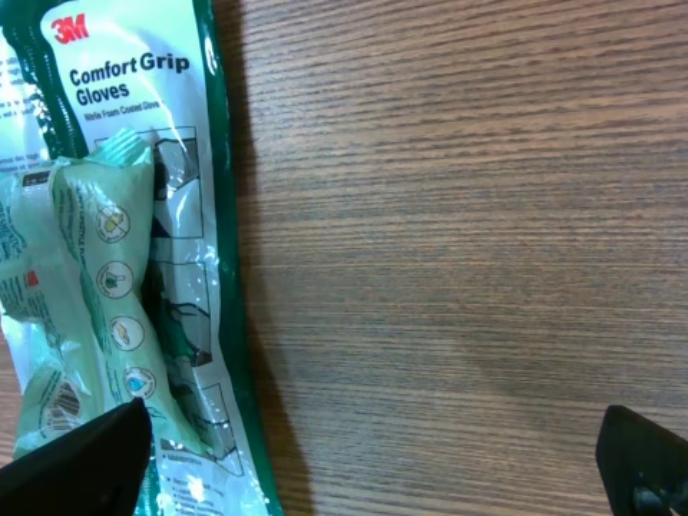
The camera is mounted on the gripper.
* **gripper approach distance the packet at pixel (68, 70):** 0.107 metres
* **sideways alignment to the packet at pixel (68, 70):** 0.112 metres to the left
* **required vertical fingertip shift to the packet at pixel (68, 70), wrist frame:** 0.063 metres up
